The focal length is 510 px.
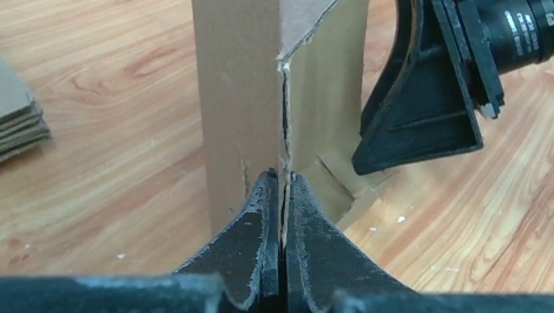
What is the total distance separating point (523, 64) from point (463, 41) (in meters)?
0.059

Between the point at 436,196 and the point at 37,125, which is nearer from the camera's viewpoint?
the point at 37,125

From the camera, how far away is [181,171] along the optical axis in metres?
0.347

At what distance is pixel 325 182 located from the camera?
330 millimetres

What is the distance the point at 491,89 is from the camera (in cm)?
29.5

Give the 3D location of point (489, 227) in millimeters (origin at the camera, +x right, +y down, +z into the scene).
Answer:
(162, 54, 385)

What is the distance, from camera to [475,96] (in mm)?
303

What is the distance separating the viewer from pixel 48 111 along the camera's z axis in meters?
0.350

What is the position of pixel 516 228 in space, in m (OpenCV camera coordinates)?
(0.186, 0.056, 0.391)

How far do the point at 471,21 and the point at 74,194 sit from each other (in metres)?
0.258

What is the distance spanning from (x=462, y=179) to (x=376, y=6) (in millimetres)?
239

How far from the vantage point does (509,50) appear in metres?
0.298

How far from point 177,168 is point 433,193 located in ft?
0.644

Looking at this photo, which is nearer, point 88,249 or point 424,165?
point 88,249

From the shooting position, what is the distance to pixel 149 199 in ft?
1.073

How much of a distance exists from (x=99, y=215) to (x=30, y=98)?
80 mm

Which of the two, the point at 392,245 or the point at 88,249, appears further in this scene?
the point at 392,245

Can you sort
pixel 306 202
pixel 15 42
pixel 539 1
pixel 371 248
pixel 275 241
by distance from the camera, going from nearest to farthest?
pixel 275 241 → pixel 306 202 → pixel 539 1 → pixel 371 248 → pixel 15 42

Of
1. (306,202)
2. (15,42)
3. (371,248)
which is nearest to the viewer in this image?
(306,202)

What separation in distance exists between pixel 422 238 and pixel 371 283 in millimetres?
304

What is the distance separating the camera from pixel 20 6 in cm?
40.8

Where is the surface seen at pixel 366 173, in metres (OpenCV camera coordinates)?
(0.057, 0.010, 0.320)

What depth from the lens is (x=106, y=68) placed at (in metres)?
0.390
